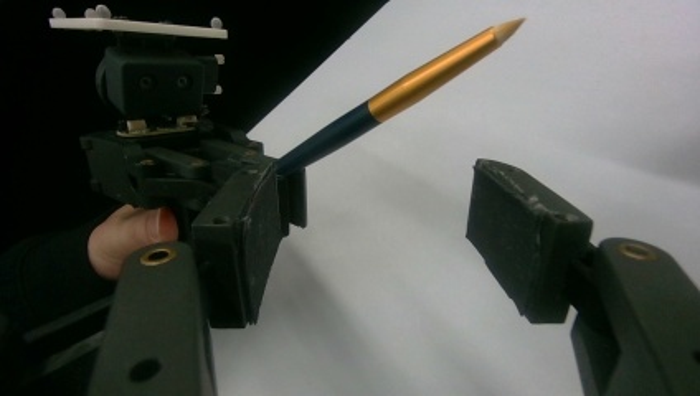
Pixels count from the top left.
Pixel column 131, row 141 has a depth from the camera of 176 mm.
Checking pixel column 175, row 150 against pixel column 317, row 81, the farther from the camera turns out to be pixel column 317, row 81.
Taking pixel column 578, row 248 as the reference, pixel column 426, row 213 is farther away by 185 mm.
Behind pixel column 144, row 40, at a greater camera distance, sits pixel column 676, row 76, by 32 mm.
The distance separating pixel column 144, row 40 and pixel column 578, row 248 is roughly 210 mm.
